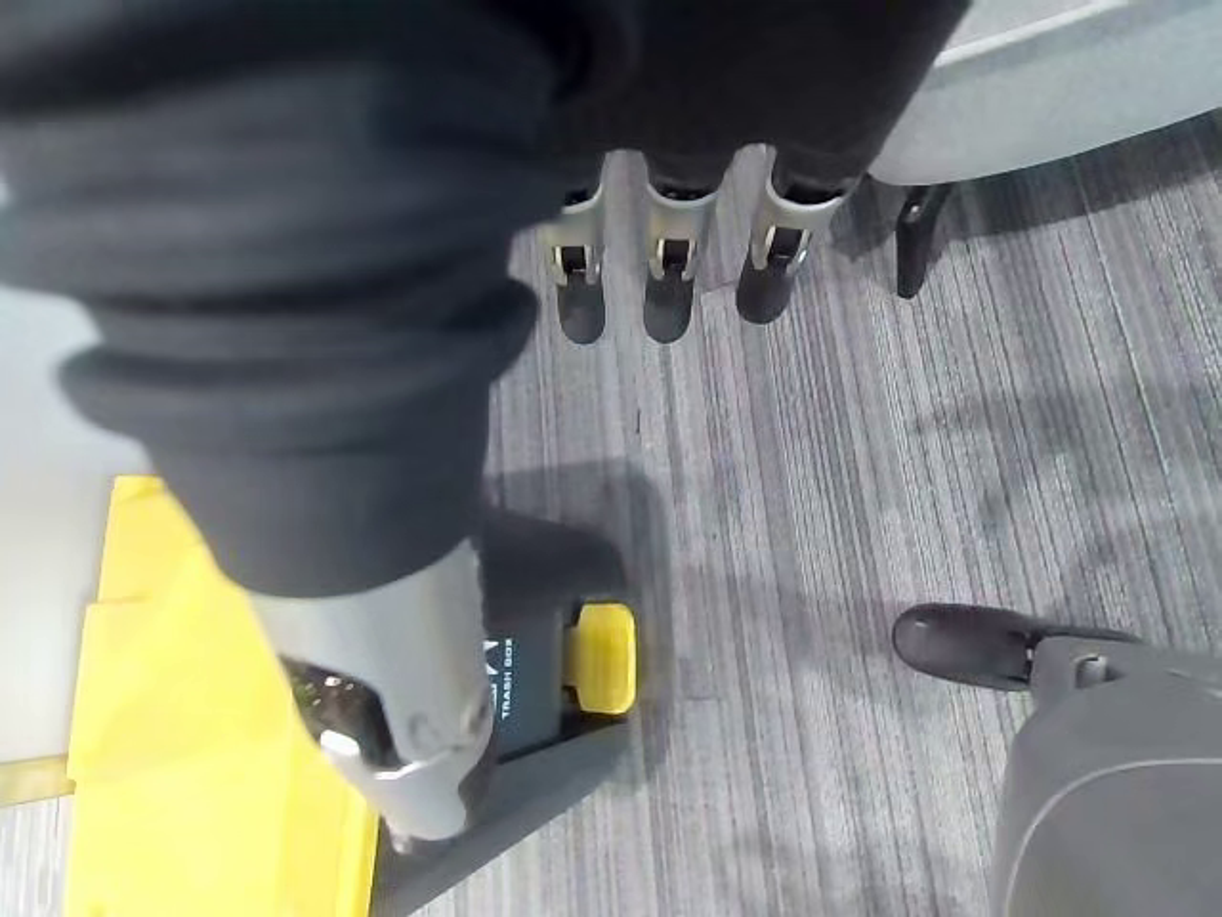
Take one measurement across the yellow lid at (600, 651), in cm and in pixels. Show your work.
True size ≈ 11.7 cm
Edge pixels: (600, 604), (600, 713)
Apparent size = 713 - 604 = 109 px
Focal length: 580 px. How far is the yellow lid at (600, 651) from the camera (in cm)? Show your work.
Depth = focal length * true size / apparent size = 580 * 11.7 / 109 = 62.3 cm
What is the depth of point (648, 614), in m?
0.69
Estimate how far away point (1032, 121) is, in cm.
28.6
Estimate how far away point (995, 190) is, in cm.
58.9
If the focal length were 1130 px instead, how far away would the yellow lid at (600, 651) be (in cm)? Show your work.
Depth = focal length * true size / apparent size = 1130 * 11.7 / 109 = 121.3 cm
